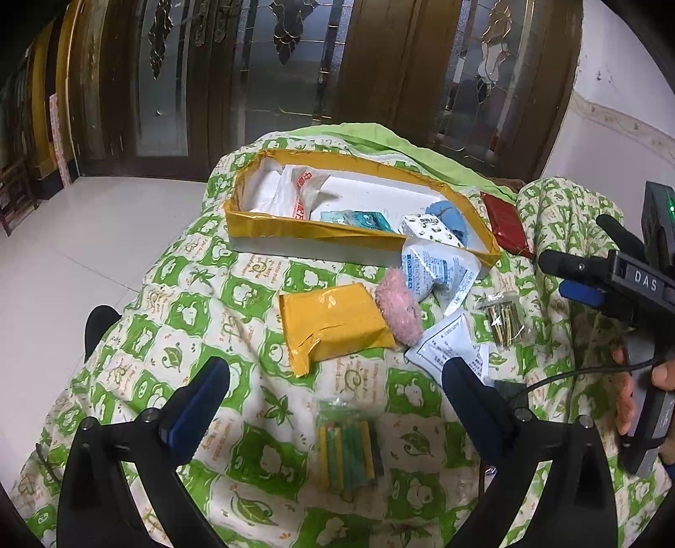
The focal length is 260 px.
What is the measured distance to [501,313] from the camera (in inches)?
9.01

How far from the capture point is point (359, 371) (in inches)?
7.19

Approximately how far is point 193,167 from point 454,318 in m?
1.551

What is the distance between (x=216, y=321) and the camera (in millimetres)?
178

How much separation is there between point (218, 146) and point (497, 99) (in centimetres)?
136.1

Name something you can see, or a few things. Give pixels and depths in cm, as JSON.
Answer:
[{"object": "quilt", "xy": [177, 295], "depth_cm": 19.7}, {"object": "pink puff", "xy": [399, 305], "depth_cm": 18.3}, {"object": "tray", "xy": [295, 229], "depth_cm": 21.7}]

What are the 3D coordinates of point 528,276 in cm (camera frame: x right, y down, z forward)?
(27.4, -1.0, 29.8)

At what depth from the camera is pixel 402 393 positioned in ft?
0.572

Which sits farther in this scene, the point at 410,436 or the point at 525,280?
the point at 525,280

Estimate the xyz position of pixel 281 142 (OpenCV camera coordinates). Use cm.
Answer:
(-9.5, -24.2, 39.1)

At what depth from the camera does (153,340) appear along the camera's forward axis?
6.68 inches

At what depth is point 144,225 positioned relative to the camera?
0.963m

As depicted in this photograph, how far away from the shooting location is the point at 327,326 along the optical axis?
17.3cm

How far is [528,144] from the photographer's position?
31.96 inches

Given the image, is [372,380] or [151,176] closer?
[372,380]

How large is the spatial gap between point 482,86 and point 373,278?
1.098 m

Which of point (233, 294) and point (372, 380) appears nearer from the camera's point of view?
point (372, 380)

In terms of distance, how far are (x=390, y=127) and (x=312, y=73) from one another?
16.42 inches
